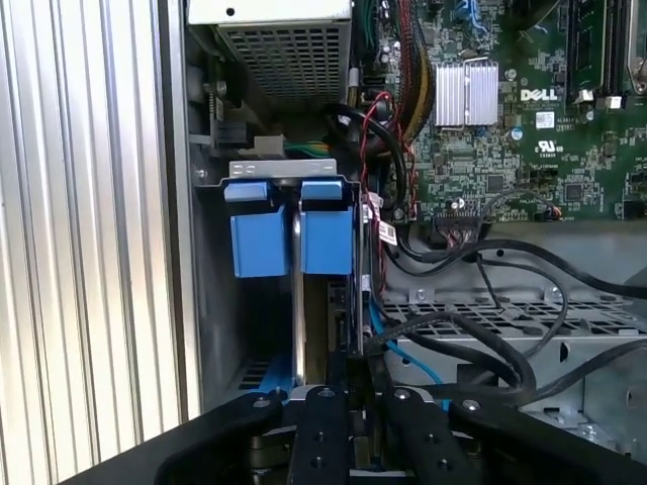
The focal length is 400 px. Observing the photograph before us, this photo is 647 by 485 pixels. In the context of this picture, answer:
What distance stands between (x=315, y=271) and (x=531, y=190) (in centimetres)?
20.9

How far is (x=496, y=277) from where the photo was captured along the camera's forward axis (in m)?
0.31

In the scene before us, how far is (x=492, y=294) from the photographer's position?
1.001 ft

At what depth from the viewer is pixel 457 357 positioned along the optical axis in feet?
0.68

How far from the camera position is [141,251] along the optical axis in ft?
1.07

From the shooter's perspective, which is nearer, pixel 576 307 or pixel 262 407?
pixel 262 407

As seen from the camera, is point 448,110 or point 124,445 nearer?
point 448,110

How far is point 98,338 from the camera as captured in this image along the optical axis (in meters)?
0.33

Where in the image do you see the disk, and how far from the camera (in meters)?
[258,244], 0.167 meters

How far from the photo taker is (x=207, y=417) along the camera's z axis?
92 millimetres

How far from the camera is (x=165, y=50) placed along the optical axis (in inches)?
5.84

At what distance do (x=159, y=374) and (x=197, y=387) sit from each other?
194 millimetres

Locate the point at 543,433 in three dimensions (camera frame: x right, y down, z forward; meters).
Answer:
(0.046, 0.039, 0.083)

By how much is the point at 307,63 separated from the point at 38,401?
0.35 meters

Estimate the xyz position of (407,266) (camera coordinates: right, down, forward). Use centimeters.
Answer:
(6.6, 1.4, 31.1)

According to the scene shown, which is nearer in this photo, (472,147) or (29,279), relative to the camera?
(472,147)

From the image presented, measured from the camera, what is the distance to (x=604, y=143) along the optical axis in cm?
29.3

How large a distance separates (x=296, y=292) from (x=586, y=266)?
25.8cm
